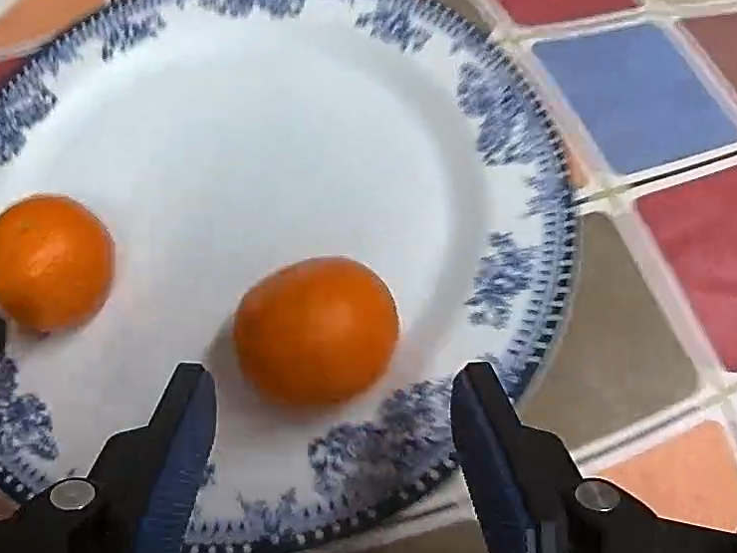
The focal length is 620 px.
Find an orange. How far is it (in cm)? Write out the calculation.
Location: (315, 330)
Edge pixels: (239, 359), (395, 307)
Apparent size = √((395 − 239)² + (359 − 307)²) = 164 px
Physical size ≈ 3.8 cm
Distance from the camera = focal length × physical size / apparent size = 620 × 3.8 / 164 = 14.4 cm
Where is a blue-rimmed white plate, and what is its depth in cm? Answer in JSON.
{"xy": [243, 124], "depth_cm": 21.1}
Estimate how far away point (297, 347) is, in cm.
13.2
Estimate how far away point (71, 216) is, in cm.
16.4
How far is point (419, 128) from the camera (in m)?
0.20
